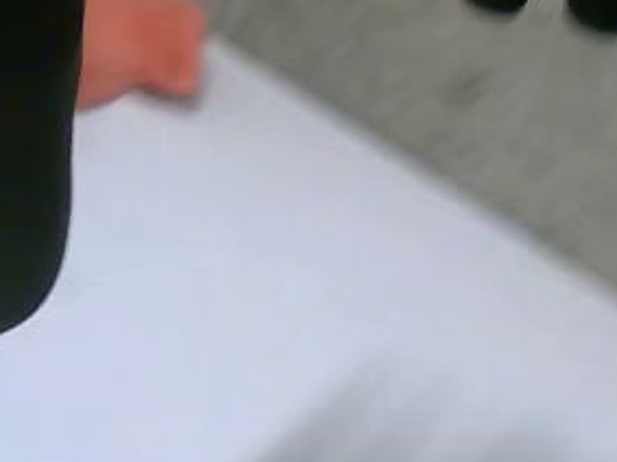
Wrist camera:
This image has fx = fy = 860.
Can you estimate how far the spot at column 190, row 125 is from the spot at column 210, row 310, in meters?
About 0.182 m.

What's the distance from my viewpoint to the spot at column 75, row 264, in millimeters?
I'd say 366 mm.

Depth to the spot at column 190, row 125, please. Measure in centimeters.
About 52.8 cm.

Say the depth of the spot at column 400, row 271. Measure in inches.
Looks like 18.9 in.

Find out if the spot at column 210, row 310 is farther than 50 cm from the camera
no

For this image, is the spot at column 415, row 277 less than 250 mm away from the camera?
no

